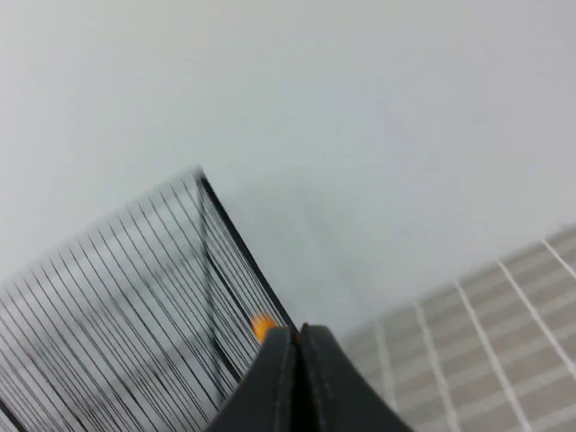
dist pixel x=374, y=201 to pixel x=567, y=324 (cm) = 21
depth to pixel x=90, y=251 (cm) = 61
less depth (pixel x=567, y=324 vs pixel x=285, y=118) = pixel x=567, y=324
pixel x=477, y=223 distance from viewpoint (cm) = 58
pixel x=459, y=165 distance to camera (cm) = 56
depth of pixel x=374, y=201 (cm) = 58
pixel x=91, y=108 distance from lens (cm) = 58
